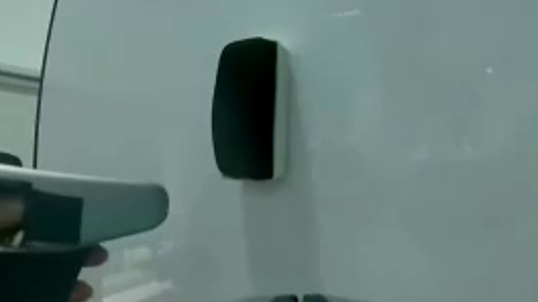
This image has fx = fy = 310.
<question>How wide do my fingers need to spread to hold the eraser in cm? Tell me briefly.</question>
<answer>The estimated width of the eraser is 5.6 centimetres.</answer>
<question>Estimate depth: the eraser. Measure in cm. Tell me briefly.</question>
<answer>The camera sees the eraser at a depth of 21.8 centimetres.</answer>
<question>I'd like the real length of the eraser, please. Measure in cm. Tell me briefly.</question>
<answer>The true length of the eraser, not its pixel size, is 10.3 centimetres.</answer>
